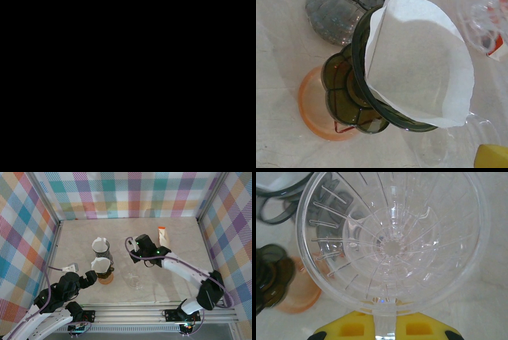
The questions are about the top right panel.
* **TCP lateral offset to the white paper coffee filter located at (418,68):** 5 cm to the right.
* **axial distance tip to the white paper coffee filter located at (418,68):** 12 cm.
